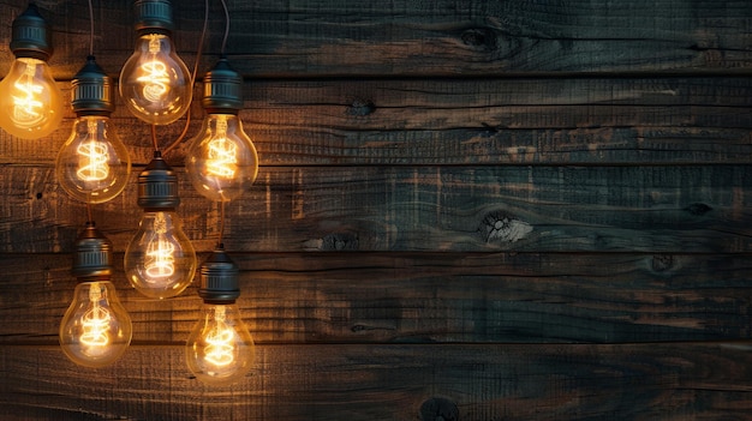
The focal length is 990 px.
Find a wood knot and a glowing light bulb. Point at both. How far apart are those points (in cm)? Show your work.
Wood knot: at (503, 228), depth ≈ 90.6 cm
Glowing light bulb: at (159, 238), depth ≈ 85.3 cm
Difference in the image plane ≈ 30.4 cm
Depth difference = 90.6 − 85.3 = 5.3 cm
Straight-line distance = √(difference in the image plane² + depth difference²) = √(30.4² + 5.3²) = 30.9 cm
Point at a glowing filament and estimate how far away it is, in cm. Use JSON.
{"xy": [154, 74], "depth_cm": 83.5}
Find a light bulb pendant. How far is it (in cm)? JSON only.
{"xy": [93, 142], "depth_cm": 84.8}
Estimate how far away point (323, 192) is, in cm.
90.6
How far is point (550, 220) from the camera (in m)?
0.907
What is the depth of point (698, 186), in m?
0.906
